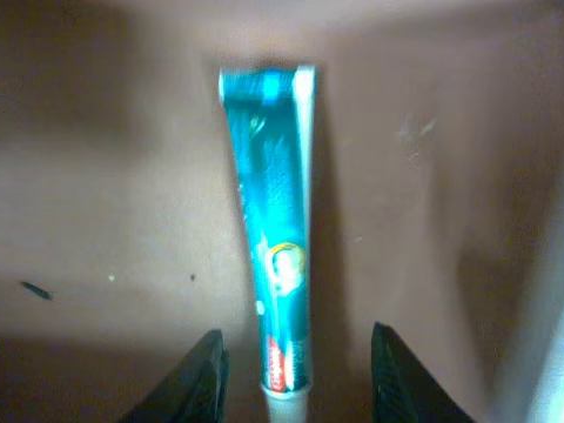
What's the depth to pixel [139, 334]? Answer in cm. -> around 17.7 cm
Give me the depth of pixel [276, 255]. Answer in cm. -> around 14.4 cm
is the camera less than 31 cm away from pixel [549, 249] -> yes
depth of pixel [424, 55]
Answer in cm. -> around 14.4 cm
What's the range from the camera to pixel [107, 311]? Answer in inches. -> around 6.9 in
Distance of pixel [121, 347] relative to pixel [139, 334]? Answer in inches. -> around 0.5 in
